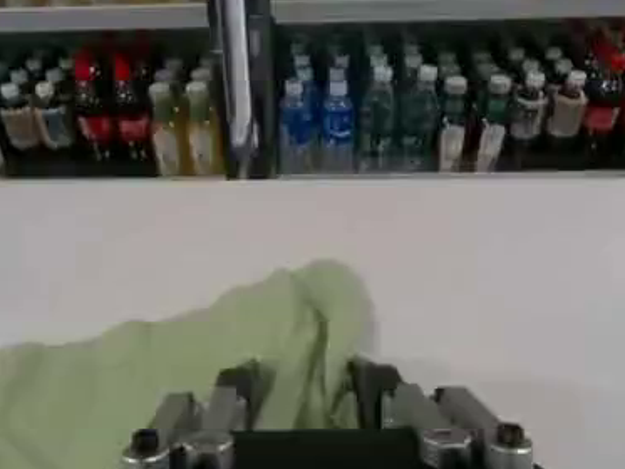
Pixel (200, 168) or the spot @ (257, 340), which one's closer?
the spot @ (257, 340)

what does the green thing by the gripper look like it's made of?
It looks like soft fabric.

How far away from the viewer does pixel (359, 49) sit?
approximately 116.7 cm

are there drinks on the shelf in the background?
Yes, rows of bottles.

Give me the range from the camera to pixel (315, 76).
approximately 112.9 cm

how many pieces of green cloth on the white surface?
Just one.

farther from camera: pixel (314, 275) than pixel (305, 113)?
no

